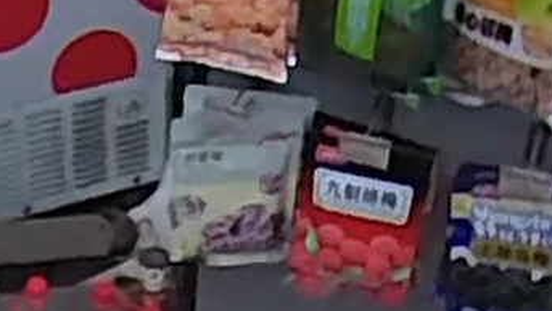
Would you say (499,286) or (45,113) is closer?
(499,286)

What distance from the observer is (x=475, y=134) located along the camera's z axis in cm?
149.2

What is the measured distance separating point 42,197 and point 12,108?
237 millimetres

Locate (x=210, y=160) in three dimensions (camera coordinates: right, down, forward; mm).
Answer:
(-85, 6, 1580)

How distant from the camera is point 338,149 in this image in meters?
1.503

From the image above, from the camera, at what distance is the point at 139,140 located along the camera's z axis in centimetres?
256.8

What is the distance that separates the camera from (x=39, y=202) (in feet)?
8.191

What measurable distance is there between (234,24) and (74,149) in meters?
1.148

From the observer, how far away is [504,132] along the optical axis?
58.51 inches

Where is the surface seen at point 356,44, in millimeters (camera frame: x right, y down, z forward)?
(93, -129, 1439)

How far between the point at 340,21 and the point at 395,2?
0.311ft

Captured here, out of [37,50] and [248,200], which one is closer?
[248,200]

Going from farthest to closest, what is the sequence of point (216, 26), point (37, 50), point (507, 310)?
1. point (37, 50)
2. point (507, 310)
3. point (216, 26)

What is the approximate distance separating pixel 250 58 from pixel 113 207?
1.221 m

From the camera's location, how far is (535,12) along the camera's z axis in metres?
1.346

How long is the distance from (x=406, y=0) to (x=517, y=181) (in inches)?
10.54

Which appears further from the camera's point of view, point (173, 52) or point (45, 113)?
point (45, 113)

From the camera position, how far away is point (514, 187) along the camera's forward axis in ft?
4.847

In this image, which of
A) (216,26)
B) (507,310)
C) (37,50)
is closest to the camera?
(216,26)

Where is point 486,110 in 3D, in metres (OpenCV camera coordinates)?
(0.249, -0.053, 1.480)

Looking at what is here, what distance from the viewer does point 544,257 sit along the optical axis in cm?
150.5

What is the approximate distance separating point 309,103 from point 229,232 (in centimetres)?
21.6

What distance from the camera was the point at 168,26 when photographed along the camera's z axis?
57.49 inches
